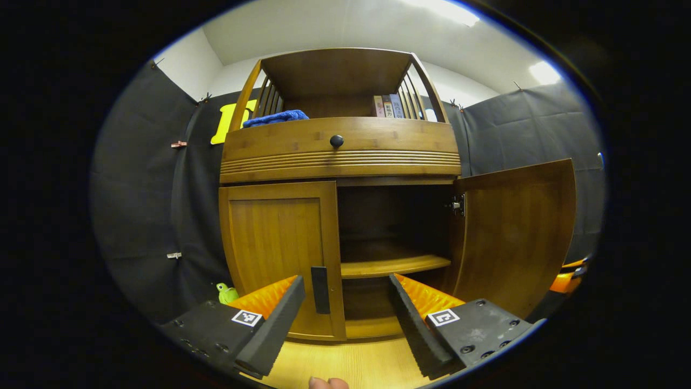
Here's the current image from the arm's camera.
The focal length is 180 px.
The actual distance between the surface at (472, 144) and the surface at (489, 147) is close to 14.9 centimetres.
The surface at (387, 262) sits 36.1 centimetres from the camera.
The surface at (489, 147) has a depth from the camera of 82.6 centimetres.
